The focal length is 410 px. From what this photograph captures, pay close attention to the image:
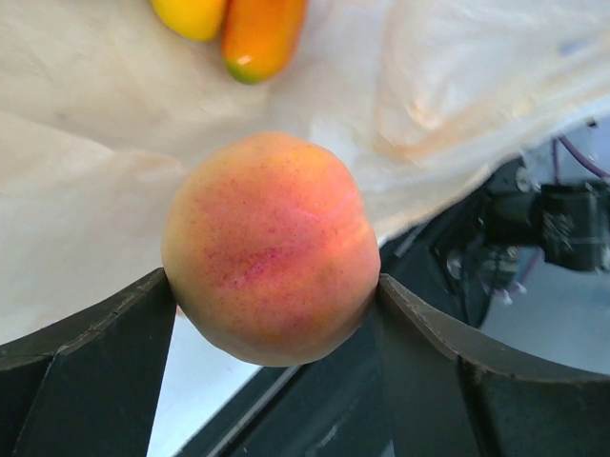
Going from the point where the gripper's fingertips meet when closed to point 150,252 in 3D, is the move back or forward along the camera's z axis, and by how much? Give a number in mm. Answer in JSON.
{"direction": "forward", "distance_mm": 120}

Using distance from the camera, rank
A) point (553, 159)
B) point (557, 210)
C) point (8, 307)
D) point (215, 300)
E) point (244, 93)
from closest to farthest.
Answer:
point (215, 300)
point (8, 307)
point (244, 93)
point (557, 210)
point (553, 159)

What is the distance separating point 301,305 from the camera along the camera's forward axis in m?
0.114

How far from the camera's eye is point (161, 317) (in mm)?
128

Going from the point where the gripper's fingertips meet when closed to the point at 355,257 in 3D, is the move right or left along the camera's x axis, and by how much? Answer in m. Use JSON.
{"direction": "right", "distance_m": 0.026}

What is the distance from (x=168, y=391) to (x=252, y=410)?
7.2 centimetres

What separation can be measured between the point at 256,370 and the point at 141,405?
0.718 ft

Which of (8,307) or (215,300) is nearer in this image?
(215,300)

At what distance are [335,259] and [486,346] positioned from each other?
46mm

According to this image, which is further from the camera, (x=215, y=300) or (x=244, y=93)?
(x=244, y=93)

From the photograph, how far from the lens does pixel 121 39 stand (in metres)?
0.251

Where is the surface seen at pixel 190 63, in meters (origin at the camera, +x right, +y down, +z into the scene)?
(-0.078, -0.112, 0.276)

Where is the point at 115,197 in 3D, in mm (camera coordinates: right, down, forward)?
(-120, -20, 255)

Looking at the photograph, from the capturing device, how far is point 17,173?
8.80 inches

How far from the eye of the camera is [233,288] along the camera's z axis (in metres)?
0.112

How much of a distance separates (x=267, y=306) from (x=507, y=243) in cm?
40.4

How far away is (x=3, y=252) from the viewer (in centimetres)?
22.0

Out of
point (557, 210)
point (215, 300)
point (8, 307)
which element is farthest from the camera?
point (557, 210)

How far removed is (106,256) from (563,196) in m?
0.376

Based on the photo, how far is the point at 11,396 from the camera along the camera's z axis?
0.192ft

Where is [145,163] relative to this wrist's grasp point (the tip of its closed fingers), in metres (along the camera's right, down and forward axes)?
(-0.093, -0.061, 0.115)

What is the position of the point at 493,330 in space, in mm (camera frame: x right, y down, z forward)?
(229, 125, 509)

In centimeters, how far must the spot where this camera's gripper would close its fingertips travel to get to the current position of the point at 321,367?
23.1

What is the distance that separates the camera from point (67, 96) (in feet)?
0.775

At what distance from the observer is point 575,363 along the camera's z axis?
644 mm

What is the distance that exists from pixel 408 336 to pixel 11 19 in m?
0.263

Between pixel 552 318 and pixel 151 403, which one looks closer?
pixel 151 403
